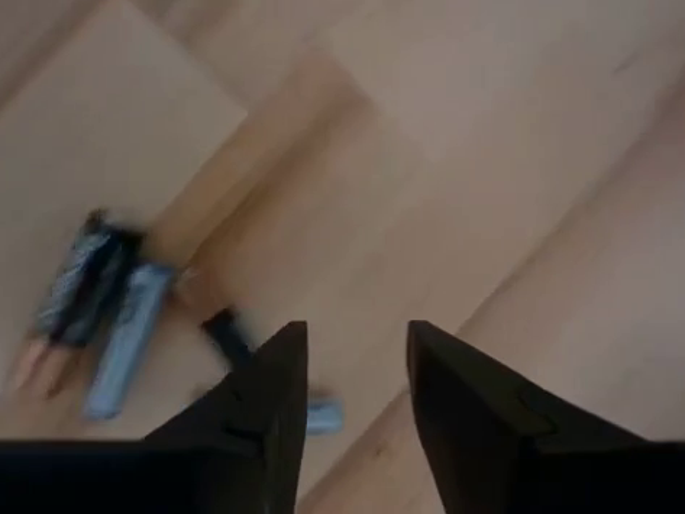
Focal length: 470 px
<question>Which is farther from the spot the photo was taken from, the surface at column 118, row 249 or the surface at column 566, row 225?</question>
<answer>the surface at column 566, row 225</answer>
<question>The surface at column 44, row 226 — depth (centimeters)?</question>
<answer>10.8 centimetres</answer>
<question>How far back from the lens is the surface at column 610, row 368 (centimeters)?</question>
<answer>17.4 centimetres</answer>
<question>Seen from the camera, which is farther off, the surface at column 481, row 403 or the surface at column 204, row 41?</question>
<answer>the surface at column 204, row 41</answer>
<question>What distance separates the surface at column 265, row 303 from the camera (centimeters)?</question>
<answer>13.0 centimetres</answer>
<question>Please compute the straight-line distance between the surface at column 118, row 249 and the surface at column 481, row 403. [centimeters]</question>
<answer>8.6 centimetres</answer>
<question>Could you work out the distance between the surface at column 566, row 225 and the surface at column 44, row 226 (centimeters)?</question>
<answer>15.1 centimetres</answer>
